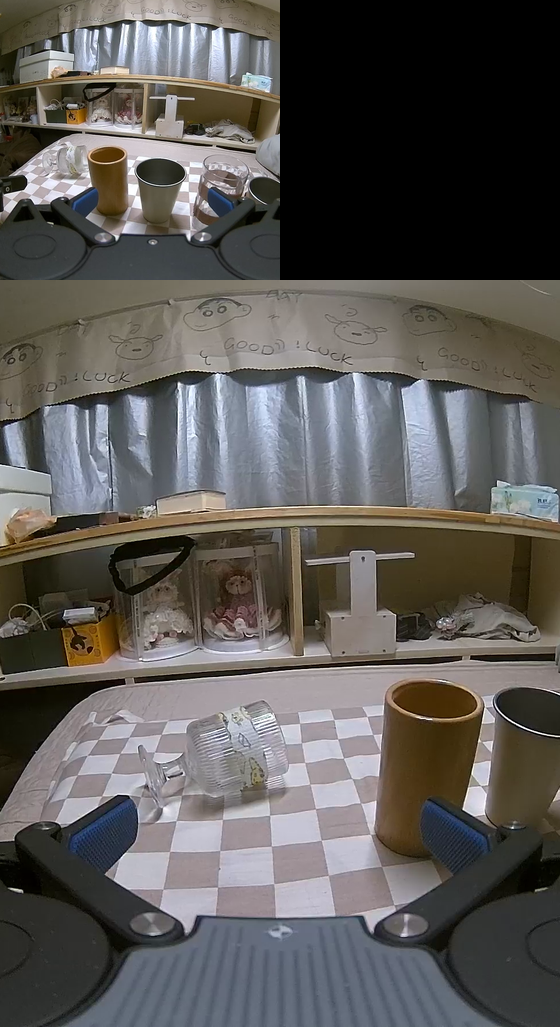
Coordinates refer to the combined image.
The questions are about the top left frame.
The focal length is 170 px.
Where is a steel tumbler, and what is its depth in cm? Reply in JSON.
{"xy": [160, 190], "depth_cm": 24.6}
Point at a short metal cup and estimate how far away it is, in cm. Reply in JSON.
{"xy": [269, 191], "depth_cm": 25.1}
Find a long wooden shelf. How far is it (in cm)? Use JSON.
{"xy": [151, 79], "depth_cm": 73.0}
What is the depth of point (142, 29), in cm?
91.4
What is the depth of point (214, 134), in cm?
88.6
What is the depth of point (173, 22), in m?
0.87
